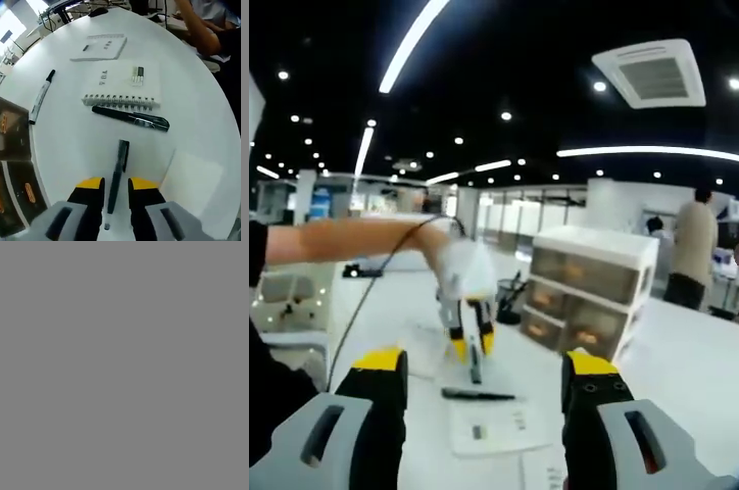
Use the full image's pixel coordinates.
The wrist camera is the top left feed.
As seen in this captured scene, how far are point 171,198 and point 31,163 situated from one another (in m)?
0.23

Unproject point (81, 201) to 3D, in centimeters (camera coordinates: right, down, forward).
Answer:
(-2.8, 6.0, 5.8)

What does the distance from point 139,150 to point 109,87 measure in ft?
0.30

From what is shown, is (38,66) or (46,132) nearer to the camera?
(46,132)

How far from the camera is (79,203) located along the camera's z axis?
55mm

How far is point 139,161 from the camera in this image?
122mm

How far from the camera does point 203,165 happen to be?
10.6 centimetres

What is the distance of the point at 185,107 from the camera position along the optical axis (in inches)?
5.21

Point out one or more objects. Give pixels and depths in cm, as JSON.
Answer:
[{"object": "white round table", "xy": [69, 145], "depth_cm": 13.8}, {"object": "spiral notebook", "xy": [124, 84], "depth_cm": 14.1}, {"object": "marker", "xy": [41, 96], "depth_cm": 16.7}, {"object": "slim black pen", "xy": [119, 160], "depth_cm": 12.3}, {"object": "white sheet", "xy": [194, 176], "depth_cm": 10.3}, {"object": "notepad", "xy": [99, 46], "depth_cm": 17.9}]

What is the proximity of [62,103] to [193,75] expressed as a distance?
235mm

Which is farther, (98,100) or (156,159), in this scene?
(98,100)

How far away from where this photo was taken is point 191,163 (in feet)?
0.36

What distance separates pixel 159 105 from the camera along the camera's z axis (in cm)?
13.3

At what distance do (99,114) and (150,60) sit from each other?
0.426ft

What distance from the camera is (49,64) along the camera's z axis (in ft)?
0.68

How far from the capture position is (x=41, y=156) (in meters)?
0.14

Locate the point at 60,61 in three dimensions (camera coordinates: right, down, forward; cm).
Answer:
(-14.0, -14.4, 19.7)

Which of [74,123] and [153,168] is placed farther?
[74,123]
